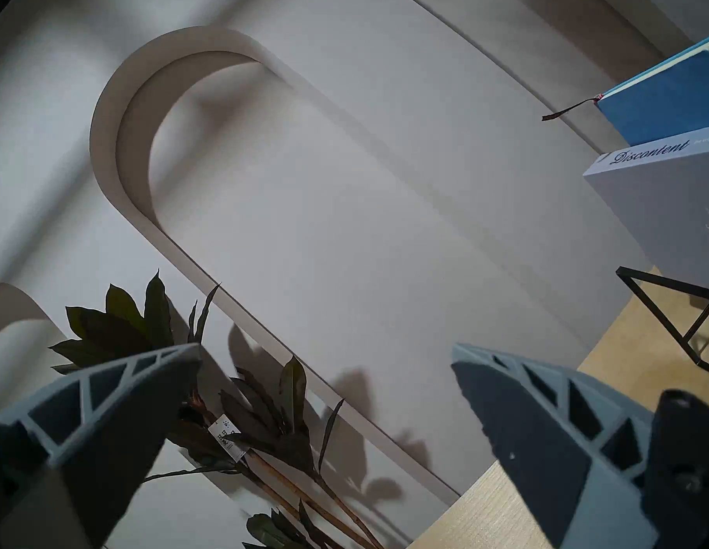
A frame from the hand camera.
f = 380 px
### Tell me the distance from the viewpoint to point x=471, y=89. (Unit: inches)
50.0 in

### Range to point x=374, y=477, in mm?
1311 mm

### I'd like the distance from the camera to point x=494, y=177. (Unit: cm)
128.4 cm

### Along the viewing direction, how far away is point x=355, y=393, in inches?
58.3 in

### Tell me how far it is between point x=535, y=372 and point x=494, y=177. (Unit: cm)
132.5 cm

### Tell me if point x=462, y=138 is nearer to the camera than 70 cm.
no

